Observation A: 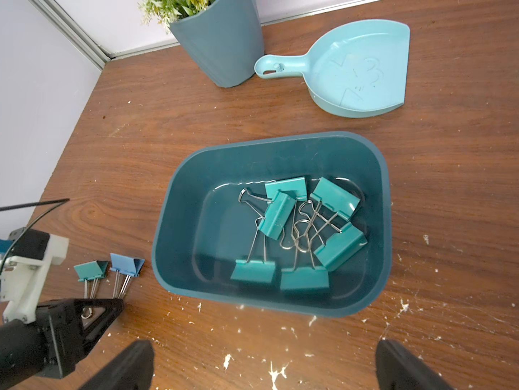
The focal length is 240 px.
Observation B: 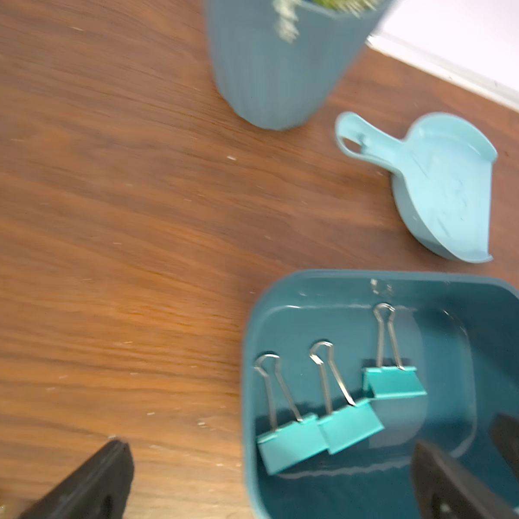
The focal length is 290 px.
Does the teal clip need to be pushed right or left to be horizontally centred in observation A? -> left
